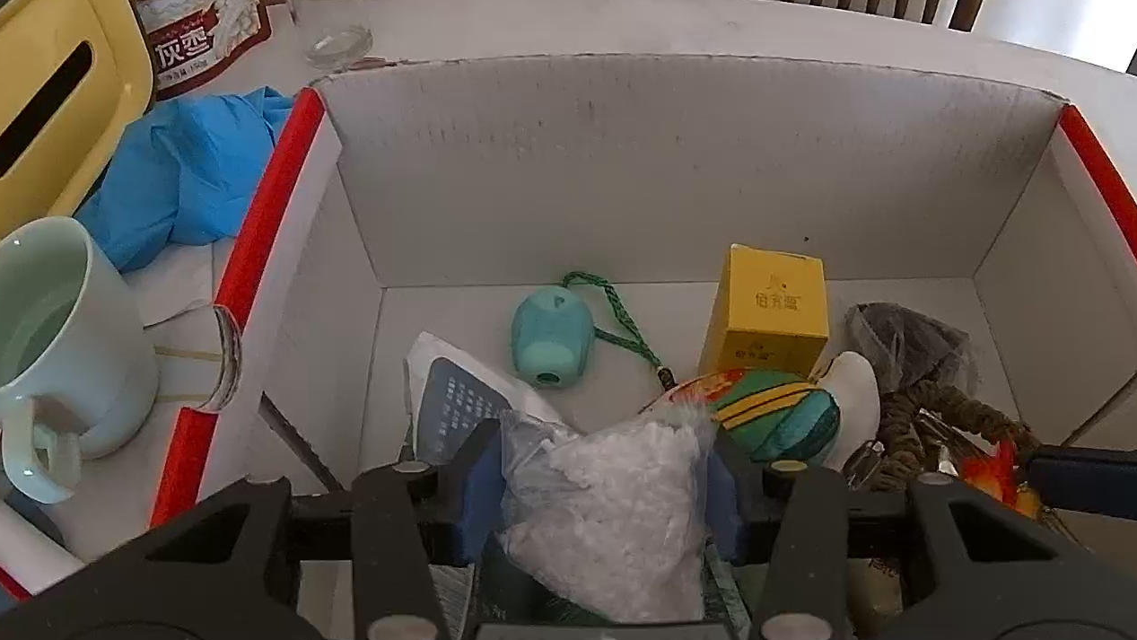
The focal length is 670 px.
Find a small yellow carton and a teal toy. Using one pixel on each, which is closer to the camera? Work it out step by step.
Small yellow carton: at (769, 313), depth ≈ 18.9 cm
Teal toy: at (550, 321), depth ≈ 24.7 cm
Depths: 18.9 < 24.7
Answer: small yellow carton
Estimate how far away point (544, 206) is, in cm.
25.2
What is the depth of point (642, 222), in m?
0.257
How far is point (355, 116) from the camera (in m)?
0.215
